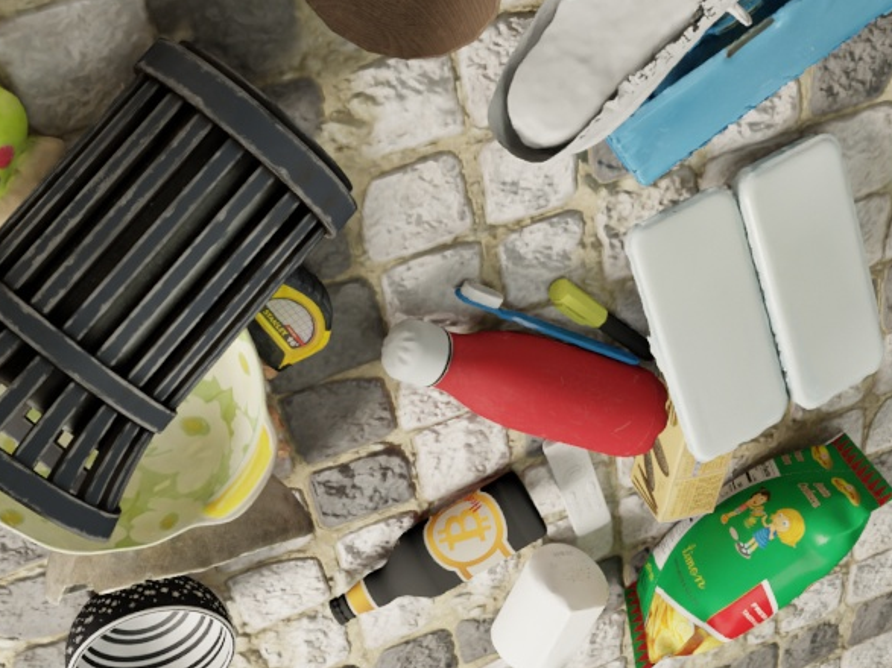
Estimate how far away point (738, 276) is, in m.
1.010
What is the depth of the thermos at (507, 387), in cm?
101.6
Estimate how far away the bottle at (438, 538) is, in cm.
111.5
